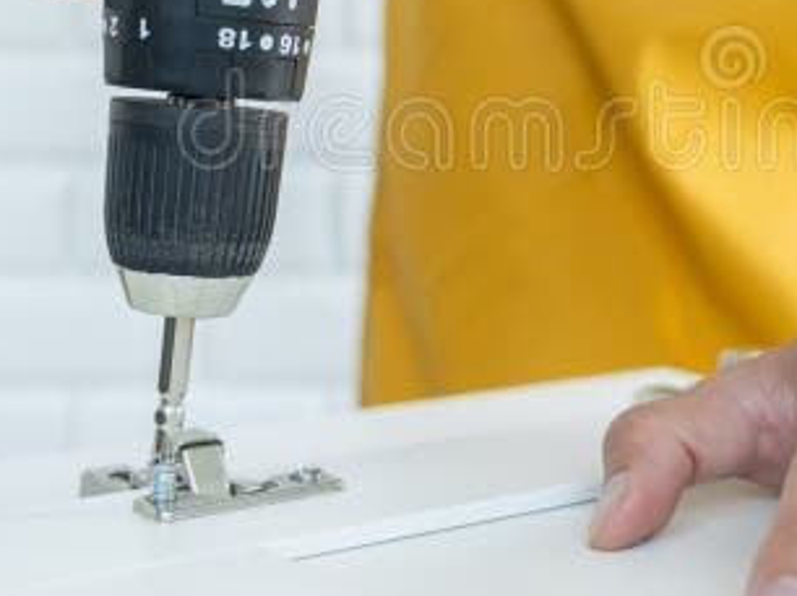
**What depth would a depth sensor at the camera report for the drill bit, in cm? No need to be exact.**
Approximately 62 centimetres.

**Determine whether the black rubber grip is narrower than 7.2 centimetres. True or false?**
True.

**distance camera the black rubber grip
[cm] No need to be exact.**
Approximately 60 centimetres.

